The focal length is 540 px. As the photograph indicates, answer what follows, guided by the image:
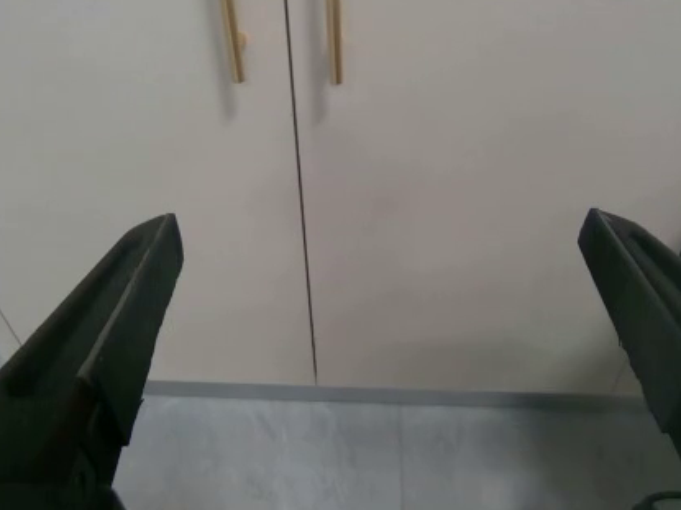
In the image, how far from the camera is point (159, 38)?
0.429 meters

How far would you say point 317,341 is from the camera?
2.209ft

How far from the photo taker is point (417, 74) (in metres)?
0.446

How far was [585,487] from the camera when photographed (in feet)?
2.428

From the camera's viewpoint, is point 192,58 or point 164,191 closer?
point 192,58

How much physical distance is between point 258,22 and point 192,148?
5.24 inches

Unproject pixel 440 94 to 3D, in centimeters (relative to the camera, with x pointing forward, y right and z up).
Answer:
(45.6, 8.4, 13.6)

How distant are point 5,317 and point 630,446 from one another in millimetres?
854

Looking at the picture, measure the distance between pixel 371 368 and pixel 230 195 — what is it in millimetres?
309

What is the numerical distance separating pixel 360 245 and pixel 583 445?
1.592 feet

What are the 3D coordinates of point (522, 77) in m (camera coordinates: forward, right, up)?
(0.446, 0.150, 0.147)

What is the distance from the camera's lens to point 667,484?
2.424 ft

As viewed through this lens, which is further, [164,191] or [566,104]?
[164,191]

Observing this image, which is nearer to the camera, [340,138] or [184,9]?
[184,9]

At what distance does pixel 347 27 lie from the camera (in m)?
0.421

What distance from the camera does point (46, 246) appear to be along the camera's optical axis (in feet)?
1.879

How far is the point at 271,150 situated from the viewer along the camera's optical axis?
19.51 inches

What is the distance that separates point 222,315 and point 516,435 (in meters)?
0.465

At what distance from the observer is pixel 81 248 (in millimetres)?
573

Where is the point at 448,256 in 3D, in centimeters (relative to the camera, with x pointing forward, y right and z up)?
(57.6, 11.4, -0.2)

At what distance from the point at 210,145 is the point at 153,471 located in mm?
507
